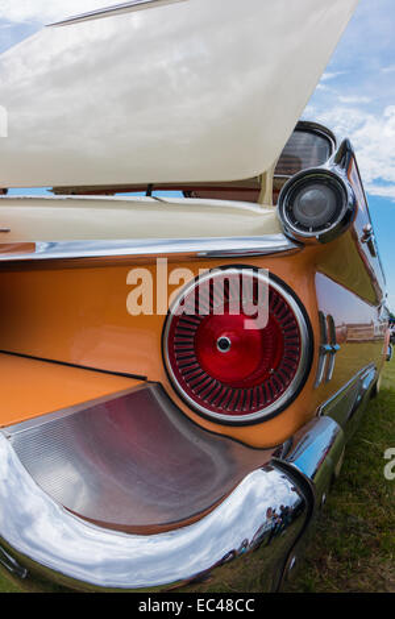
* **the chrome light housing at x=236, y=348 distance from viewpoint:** 39.8 inches.
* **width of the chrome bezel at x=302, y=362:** 8.7 inches.
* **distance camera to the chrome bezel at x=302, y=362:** 39.3 inches.
